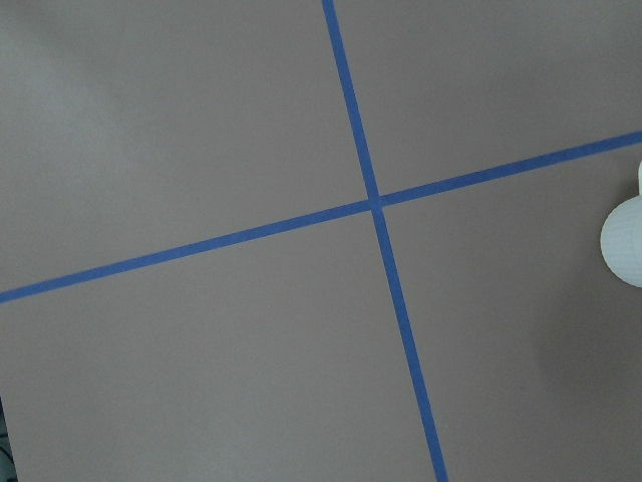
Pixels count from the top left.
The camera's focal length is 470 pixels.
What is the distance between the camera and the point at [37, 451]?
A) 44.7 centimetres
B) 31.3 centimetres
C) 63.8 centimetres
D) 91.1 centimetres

A

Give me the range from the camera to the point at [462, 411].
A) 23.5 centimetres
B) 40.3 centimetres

B

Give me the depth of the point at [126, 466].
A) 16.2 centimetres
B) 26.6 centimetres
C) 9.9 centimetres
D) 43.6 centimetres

D

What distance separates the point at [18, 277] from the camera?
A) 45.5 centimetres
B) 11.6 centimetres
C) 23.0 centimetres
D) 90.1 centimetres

A

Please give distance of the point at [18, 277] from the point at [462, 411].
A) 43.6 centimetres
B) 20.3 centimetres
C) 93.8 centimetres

A

